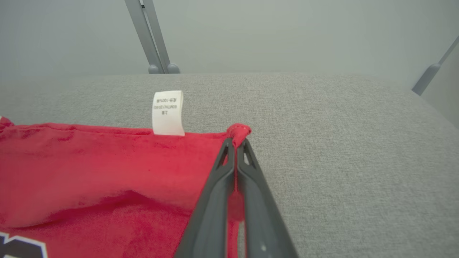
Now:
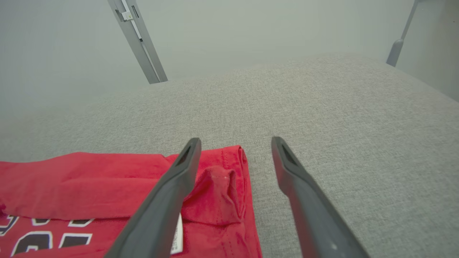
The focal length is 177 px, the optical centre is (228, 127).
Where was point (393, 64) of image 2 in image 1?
[420, 91]
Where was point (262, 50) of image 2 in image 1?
[282, 48]
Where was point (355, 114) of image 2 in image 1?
[397, 197]
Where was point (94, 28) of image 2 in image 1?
out of view
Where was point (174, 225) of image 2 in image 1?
on the gripper
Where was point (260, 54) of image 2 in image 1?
[278, 52]
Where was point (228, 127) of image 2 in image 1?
hidden
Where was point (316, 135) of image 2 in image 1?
[343, 225]
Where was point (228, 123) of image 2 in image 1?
hidden
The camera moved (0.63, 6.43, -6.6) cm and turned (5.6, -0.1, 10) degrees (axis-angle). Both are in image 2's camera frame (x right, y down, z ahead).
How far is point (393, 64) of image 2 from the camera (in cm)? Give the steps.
Same point in image 1: (420, 91)
Lens distortion: too large to triangulate
Estimated depth ≈ 71.1 cm
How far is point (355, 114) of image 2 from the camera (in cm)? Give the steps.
Same point in image 1: (397, 197)
Lens distortion: too large to triangulate
Estimated depth ≈ 21.0 cm
